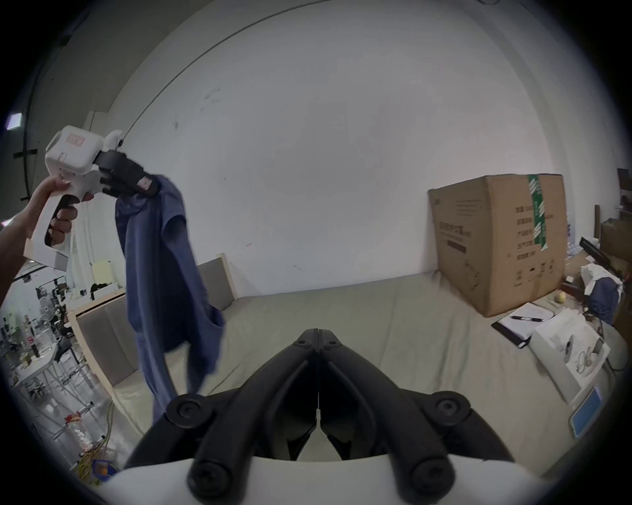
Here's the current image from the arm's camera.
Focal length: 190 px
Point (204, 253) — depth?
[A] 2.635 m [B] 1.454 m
B
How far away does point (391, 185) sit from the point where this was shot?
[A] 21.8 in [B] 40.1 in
B
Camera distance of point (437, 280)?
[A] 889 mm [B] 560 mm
A
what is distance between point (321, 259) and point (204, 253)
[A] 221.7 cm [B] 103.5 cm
B
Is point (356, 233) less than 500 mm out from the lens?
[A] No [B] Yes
A
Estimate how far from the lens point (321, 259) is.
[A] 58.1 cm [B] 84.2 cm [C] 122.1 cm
C
